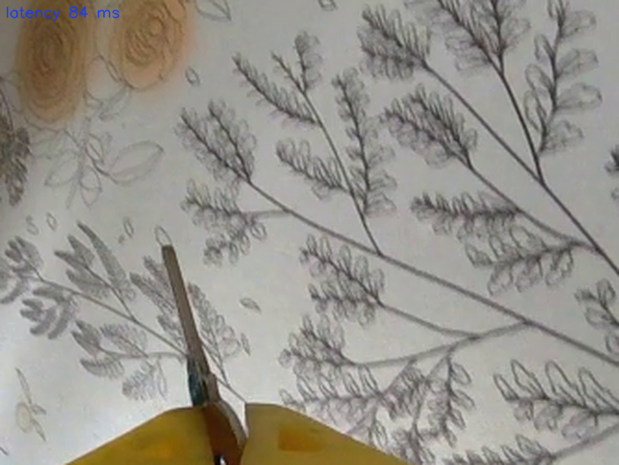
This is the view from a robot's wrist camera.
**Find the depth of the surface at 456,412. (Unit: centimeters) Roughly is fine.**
Approximately 12cm.

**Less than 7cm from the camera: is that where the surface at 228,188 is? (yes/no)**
No.

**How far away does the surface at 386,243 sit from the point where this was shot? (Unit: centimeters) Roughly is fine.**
Approximately 13cm.

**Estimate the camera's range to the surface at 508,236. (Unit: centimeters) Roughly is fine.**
Approximately 11cm.

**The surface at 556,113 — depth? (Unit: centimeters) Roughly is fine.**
Approximately 11cm.

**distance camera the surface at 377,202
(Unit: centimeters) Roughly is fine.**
Approximately 13cm.

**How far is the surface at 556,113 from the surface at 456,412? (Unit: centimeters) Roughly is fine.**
Approximately 5cm.

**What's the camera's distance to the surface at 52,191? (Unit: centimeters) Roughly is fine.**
Approximately 19cm.

